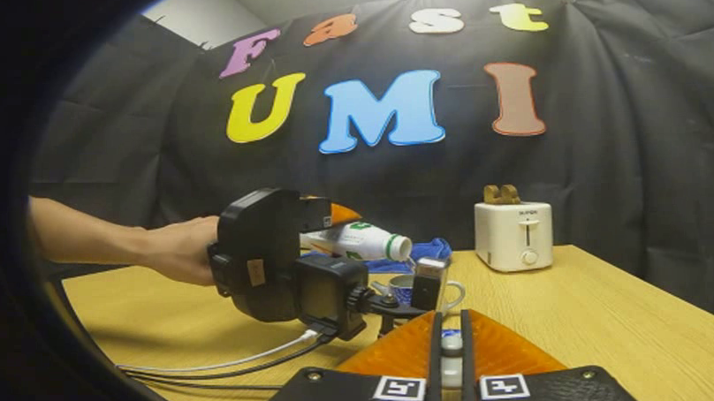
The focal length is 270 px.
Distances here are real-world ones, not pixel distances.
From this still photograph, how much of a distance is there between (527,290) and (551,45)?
35.59 inches

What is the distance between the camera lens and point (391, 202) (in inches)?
29.81

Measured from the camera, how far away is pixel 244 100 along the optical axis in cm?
94.9

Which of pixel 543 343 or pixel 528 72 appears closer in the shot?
pixel 543 343

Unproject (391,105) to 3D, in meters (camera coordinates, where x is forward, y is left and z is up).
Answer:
(0.752, -0.087, 0.324)

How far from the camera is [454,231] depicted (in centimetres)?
70.3

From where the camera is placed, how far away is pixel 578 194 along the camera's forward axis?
0.561 meters

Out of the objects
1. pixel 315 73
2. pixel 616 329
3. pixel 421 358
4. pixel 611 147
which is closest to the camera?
pixel 421 358

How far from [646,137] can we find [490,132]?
53.0 centimetres

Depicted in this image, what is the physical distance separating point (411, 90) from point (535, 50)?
0.462 meters

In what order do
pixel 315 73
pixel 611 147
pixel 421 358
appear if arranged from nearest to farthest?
1. pixel 421 358
2. pixel 611 147
3. pixel 315 73

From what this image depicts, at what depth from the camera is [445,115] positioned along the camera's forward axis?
700mm

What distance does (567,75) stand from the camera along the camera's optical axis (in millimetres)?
553

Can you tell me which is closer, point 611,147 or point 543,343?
point 543,343

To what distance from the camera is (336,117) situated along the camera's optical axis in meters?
0.810

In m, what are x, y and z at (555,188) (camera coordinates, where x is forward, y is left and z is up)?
(0.595, -0.542, 0.052)

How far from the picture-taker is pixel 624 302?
0.191 m

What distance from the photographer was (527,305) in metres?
0.290

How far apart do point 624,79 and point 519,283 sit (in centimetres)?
88.1

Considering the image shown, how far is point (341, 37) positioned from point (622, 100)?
1029 mm

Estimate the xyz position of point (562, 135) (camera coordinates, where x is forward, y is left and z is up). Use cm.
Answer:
(57.9, -56.7, 23.8)

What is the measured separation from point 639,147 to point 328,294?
928 mm

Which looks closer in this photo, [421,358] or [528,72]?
[421,358]
